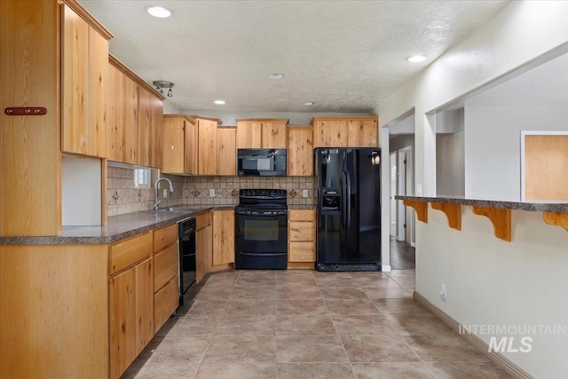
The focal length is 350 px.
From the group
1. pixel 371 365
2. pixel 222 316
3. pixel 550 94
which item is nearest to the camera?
pixel 371 365

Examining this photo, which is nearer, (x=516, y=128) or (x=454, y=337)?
(x=454, y=337)

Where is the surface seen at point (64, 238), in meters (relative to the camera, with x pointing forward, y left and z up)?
(1.79, 1.13, -0.25)

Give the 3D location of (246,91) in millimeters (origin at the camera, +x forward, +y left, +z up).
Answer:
(4320, 468, 1210)

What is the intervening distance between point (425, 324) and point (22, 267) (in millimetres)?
2908

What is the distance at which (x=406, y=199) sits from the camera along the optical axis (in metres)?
3.02

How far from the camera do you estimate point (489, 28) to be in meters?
2.40

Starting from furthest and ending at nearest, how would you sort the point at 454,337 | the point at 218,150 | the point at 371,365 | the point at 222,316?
1. the point at 218,150
2. the point at 222,316
3. the point at 454,337
4. the point at 371,365

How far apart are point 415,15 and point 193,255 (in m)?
2.98

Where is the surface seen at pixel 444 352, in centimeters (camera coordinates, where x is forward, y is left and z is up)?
(245, -113, -115)

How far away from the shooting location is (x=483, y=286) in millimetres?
2465

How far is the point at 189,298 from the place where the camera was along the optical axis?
144 inches

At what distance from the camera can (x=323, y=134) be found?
5027mm

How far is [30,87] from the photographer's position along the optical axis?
5.92 ft

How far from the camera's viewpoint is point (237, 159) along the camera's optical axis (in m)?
5.18

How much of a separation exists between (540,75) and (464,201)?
231cm

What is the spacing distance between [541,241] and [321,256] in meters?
3.16

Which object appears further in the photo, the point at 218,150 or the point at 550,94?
the point at 218,150

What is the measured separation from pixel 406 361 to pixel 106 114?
8.47 feet

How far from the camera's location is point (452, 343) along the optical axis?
2588mm

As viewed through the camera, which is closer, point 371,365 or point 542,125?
point 371,365

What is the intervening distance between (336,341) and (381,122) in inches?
128

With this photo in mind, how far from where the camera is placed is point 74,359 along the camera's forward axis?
1.79m
